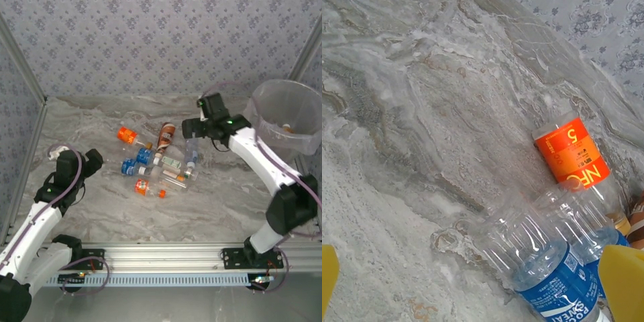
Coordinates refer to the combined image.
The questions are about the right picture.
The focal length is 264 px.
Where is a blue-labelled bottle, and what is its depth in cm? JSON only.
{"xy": [548, 268], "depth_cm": 22.7}
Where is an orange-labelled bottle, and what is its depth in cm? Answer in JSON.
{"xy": [575, 158], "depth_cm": 29.5}
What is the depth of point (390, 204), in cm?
24.7
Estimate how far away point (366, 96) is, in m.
0.277
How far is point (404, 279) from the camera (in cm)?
22.9
